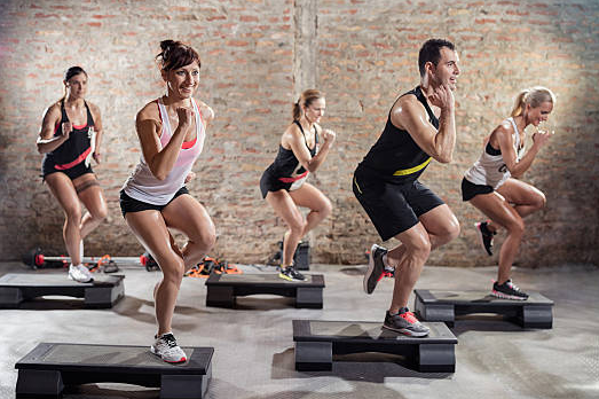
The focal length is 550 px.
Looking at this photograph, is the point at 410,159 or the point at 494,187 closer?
the point at 410,159

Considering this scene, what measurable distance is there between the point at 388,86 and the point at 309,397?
14.2 ft

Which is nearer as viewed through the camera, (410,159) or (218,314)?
(410,159)

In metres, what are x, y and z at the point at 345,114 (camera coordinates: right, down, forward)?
(0.54, -1.01, 6.48)

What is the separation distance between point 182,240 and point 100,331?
9.02ft

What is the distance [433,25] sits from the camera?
639 cm

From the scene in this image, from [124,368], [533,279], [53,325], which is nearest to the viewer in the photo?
[124,368]

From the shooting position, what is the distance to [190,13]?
6.33m

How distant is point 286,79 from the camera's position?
6.42 metres

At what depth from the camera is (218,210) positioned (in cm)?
655

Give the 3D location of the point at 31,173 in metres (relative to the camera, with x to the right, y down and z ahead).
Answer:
(-3.14, -0.30, 6.49)

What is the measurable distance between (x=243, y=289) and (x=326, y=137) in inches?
60.2

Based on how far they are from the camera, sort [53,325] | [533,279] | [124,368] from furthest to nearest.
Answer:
[533,279] > [53,325] > [124,368]

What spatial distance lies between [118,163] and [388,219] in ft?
13.6

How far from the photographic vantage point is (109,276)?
494 centimetres

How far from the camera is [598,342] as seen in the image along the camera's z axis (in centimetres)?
403

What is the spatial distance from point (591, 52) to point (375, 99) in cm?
260

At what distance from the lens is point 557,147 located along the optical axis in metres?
6.52

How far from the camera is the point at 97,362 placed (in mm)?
2868

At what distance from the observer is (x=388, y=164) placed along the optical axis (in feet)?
11.1

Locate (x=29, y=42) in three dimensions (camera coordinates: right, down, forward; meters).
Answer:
(-3.11, -1.80, 6.34)

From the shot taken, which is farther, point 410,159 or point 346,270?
point 346,270

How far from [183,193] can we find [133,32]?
391cm
